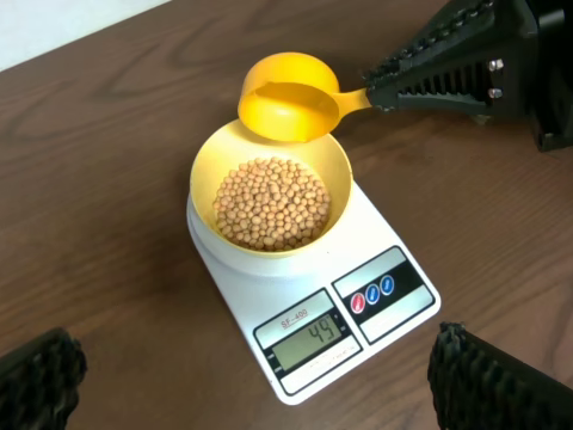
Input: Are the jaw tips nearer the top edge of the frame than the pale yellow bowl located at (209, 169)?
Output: No.
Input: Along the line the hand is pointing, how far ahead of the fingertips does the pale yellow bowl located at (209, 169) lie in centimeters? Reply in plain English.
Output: 22.5 centimeters along the approach axis.
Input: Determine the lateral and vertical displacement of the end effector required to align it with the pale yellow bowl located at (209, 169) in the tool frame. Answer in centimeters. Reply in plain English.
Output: It's 3.9 centimeters to the left and 3.1 centimeters down in the gripper's frame.
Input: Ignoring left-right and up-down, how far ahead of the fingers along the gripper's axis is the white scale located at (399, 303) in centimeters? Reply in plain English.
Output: Roughly 17.7 centimeters ahead of the tips.
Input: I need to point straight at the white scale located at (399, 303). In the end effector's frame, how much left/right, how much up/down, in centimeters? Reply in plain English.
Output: The alignment correction needed for the white scale located at (399, 303) in the gripper's frame is 11.4 centimeters to the right and 12.8 centimeters down.
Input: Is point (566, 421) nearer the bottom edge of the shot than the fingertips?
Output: Yes.
